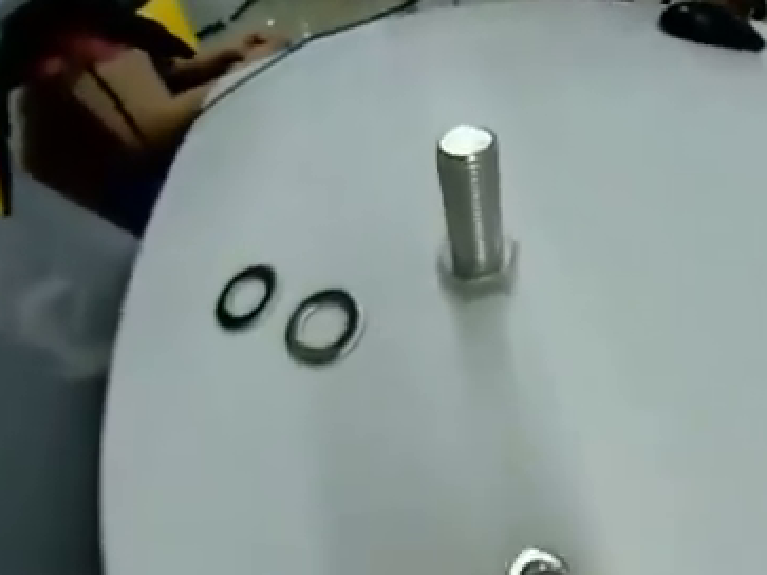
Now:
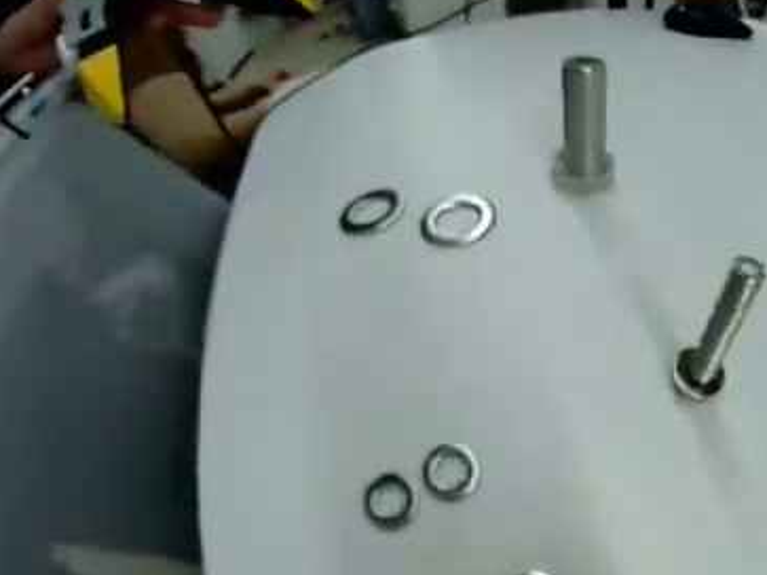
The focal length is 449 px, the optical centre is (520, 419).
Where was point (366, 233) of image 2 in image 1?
[236, 329]
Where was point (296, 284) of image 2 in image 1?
[174, 380]
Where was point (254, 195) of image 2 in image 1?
[160, 236]
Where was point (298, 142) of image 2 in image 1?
[215, 165]
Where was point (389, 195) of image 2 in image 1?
[268, 276]
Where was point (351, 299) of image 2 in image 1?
[215, 416]
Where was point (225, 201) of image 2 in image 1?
[133, 239]
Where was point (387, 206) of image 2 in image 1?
[263, 292]
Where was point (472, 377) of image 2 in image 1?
[309, 545]
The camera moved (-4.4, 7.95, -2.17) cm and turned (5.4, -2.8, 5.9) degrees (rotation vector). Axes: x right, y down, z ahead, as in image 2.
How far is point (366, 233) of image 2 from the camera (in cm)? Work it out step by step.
Same point in image 1: (236, 329)
Lens distortion: too large to triangulate
Estimated depth ≈ 20.0 cm
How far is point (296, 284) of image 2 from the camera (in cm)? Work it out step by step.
Same point in image 1: (174, 380)
Lens distortion: too large to triangulate
Estimated depth ≈ 19.2 cm
